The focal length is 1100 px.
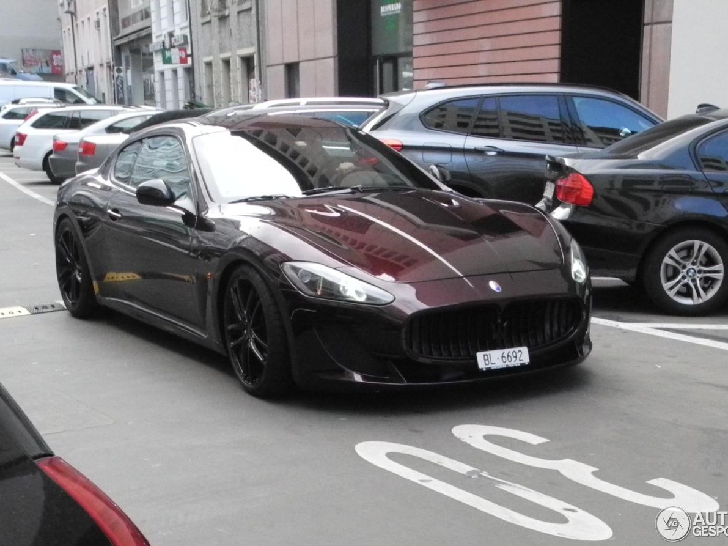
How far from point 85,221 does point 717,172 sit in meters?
4.45

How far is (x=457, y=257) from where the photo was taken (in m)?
5.32

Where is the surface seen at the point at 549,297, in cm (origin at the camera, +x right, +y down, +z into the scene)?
(90, 12, 533)

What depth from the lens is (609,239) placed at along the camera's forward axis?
25.4 feet

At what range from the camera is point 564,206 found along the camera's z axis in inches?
312

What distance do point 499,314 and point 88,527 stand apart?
3633 mm

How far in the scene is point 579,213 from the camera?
7.81m

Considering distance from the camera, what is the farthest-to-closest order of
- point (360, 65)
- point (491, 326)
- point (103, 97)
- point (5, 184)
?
point (103, 97) > point (360, 65) > point (5, 184) > point (491, 326)

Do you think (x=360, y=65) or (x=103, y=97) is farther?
(x=103, y=97)

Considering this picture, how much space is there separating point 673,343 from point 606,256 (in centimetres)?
115

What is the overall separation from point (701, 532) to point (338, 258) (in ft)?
7.06

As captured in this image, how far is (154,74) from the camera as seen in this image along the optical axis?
5064cm

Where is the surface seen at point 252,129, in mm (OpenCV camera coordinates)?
(-679, -873, 6694)

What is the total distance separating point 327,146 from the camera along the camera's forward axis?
263 inches

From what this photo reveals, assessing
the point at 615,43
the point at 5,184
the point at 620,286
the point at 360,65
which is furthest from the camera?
the point at 360,65

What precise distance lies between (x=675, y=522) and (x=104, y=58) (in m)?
64.7

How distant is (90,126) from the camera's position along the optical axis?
20.3 meters

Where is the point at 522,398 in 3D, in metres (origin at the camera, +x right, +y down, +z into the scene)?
(0.79, 0.63, 5.49)

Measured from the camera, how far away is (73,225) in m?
7.97

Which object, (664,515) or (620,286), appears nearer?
(664,515)

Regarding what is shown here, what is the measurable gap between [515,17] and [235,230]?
1485cm

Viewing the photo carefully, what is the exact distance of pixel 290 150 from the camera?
6.54 meters

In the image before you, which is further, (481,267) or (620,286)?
(620,286)
